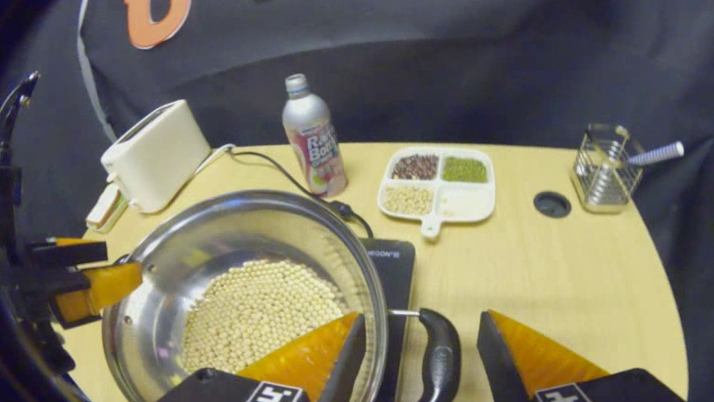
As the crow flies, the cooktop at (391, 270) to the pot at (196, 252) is 20 centimeters.
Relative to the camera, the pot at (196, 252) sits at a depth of 27 centimeters.
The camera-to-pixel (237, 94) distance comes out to 63 centimeters.
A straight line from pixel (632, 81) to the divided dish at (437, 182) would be 46 centimeters long.
